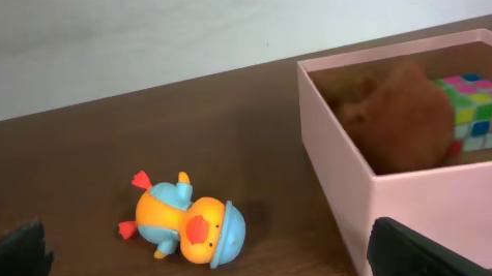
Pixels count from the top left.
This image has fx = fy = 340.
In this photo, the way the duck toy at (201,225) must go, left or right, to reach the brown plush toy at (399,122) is right.
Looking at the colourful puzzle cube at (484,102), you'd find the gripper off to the left in this shot.
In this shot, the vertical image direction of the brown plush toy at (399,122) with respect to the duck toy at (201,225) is up.
